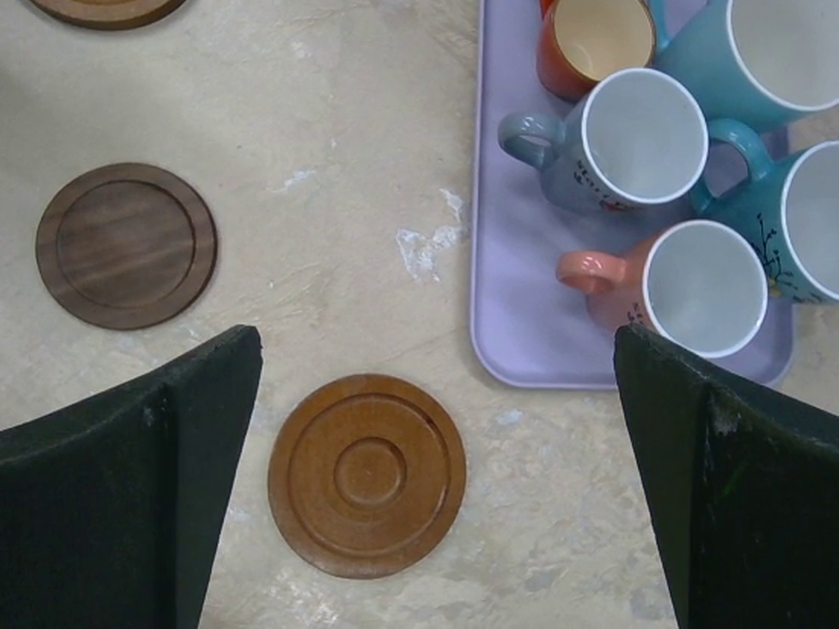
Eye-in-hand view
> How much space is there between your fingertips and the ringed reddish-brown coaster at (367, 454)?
Estimated at 8.2 in.
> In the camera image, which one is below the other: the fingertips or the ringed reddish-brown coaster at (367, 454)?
The ringed reddish-brown coaster at (367, 454) appears below the fingertips in the camera image.
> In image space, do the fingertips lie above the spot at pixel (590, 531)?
Yes.
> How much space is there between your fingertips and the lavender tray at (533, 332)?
Estimated at 8.7 in.
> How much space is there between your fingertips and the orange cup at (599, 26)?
Estimated at 10.1 in.
